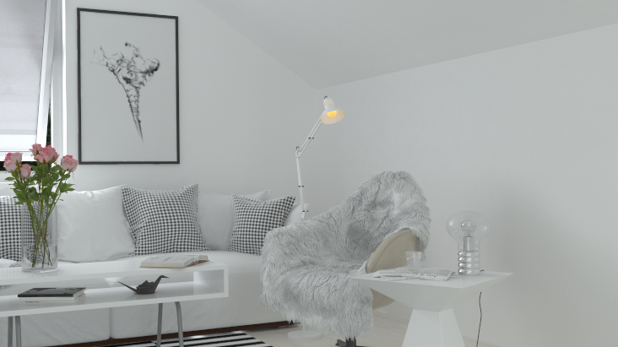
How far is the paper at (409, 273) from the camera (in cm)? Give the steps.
Edge pixels: (374, 272), (455, 274)
True size ≈ 34.4 cm
Size in pixels = √((455 - 374)² + (274 - 272)²) = 81 px
Focal length ≈ 750 px
Depth = focal length · true size / size in pixels = 750 · 34.4 / 81 = 318.5 cm
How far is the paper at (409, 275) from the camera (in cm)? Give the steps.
Edge pixels: (372, 273), (455, 275)
True size ≈ 34.9 cm
Size in pixels = √((455 - 372)² + (275 - 273)²) = 83 px
Depth = focal length · true size / size in pixels = 750 · 34.9 / 83 = 315.4 cm
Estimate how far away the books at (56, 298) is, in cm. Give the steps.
Edge pixels: (19, 299), (84, 294)
True size ≈ 30.7 cm
Size in pixels = √((84 - 19)² + (299 - 294)²) = 65 px
Depth = focal length · true size / size in pixels = 750 · 30.7 / 65 = 354.2 cm
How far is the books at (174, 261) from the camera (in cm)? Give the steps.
Edge pixels: (141, 261), (207, 261)
True size ≈ 32.5 cm
Size in pixels = 207 - 141 = 66 px
Depth = focal length · true size / size in pixels = 750 · 32.5 / 66 = 369.3 cm
